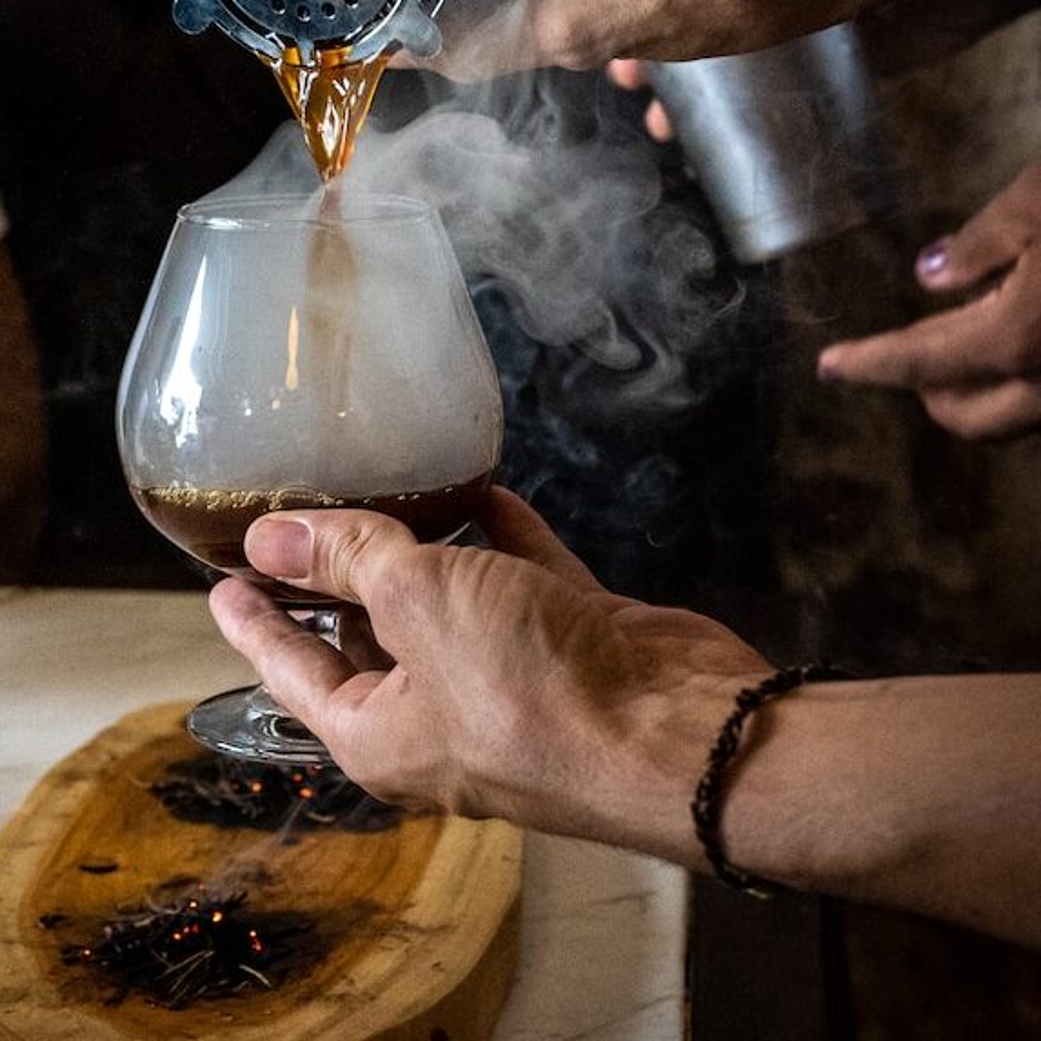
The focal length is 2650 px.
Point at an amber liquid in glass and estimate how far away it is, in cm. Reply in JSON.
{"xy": [238, 513], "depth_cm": 65.7}
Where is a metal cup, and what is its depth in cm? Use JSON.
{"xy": [782, 138], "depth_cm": 85.9}
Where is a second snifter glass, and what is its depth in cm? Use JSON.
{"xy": [304, 398], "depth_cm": 64.3}
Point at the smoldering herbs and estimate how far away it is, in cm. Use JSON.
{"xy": [197, 952], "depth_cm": 65.5}
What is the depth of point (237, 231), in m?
0.64
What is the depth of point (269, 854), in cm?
72.0
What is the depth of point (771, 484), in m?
1.03
